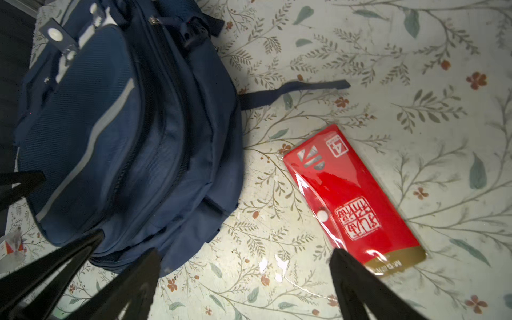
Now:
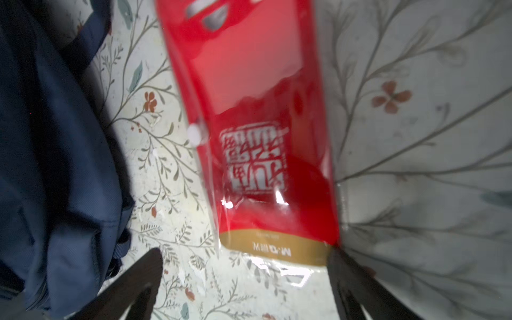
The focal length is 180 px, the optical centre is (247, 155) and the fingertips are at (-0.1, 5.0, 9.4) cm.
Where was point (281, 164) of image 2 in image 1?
[373, 214]
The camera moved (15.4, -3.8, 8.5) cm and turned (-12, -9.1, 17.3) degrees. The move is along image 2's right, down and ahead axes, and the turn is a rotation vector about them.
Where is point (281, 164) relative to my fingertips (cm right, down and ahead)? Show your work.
Match in image 1: (373, 214)
Lens distortion: small
With the camera's turn undone = (373, 214) rotated by (12, 9.1, -17.3) degrees = (425, 132)
Disparity in x = 425 - 281 = 144 px
Pixels from centre = 425 - 247 = 178 px
Depth = (focal length · move right - pixels from centre · move ahead) / disparity = (180 · 15.4 - 178 · 8.5) / 144 = (2772 - 1513) / 144 = 1259 / 144 = 8.7 cm
Right of the camera = (x - centre x) · depth / focal length = (281 - 247) · 8.7 / 180 = 1.6 cm
Down from the camera = (y - centre y) · depth / focal length = (164 - 155) · 8.7 / 180 = 0.4 cm
From the fingertips = (right, down, depth) - fingertips = (1.6, 0.4, 8.7) - (-0.1, 5.0, 9.4) = (1.7, -4.6, -0.7) cm
Would closing now pinch that exact spot? no
